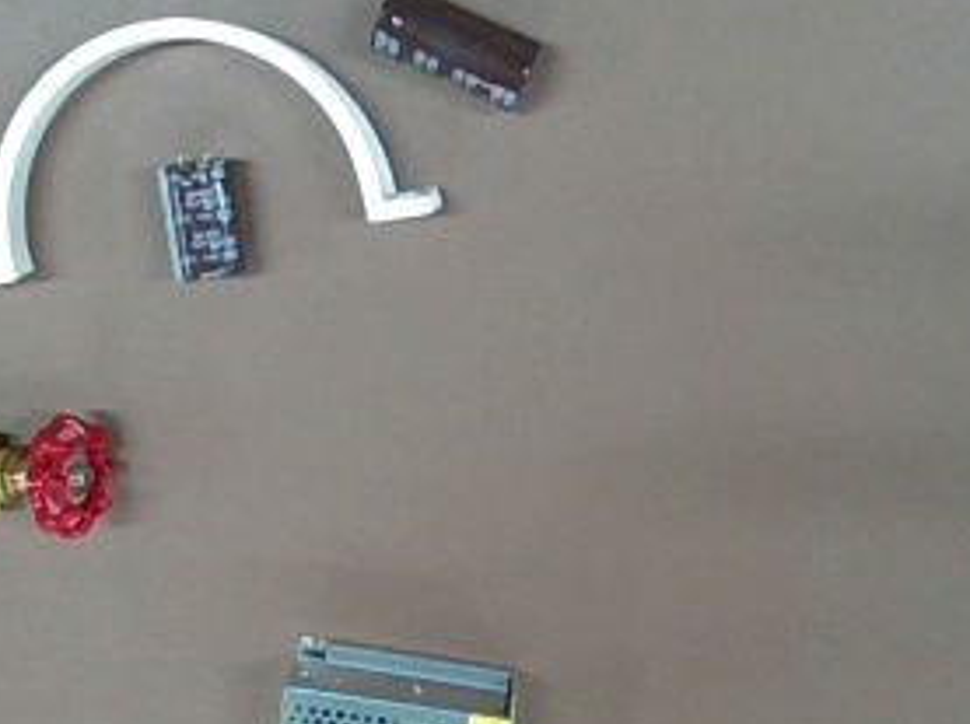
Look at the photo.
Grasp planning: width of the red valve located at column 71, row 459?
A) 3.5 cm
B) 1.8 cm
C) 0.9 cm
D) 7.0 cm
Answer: A
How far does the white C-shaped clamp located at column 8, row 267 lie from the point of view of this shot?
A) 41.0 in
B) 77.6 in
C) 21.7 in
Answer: C
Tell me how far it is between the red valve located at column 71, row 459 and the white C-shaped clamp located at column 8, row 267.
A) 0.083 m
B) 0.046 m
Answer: A
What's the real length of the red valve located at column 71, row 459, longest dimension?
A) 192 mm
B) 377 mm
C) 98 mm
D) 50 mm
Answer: D
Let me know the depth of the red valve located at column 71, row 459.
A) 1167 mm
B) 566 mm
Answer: B
